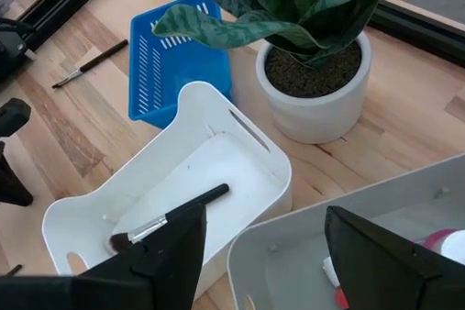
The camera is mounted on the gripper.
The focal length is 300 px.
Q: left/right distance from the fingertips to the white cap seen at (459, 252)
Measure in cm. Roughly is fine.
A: Right 10 cm
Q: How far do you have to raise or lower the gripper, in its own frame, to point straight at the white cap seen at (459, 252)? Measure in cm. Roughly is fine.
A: Down 4 cm
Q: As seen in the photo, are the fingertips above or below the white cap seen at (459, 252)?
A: Above
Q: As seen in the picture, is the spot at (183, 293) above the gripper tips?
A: No
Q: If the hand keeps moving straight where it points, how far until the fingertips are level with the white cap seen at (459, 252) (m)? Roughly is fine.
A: Around 0.03 m
